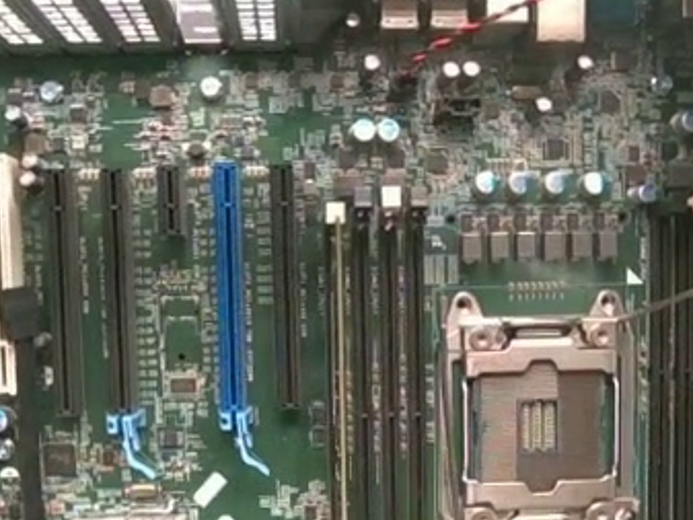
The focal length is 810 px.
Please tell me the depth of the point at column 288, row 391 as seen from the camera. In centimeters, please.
29.9 cm.
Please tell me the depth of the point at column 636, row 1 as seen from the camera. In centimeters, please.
31.5 cm.
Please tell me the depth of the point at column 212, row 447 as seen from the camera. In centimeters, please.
30.4 cm.
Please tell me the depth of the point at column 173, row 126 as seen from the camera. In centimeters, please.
30.9 cm.
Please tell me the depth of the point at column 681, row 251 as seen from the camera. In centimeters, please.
31.7 cm.
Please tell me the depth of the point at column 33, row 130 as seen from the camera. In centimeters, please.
30.4 cm.
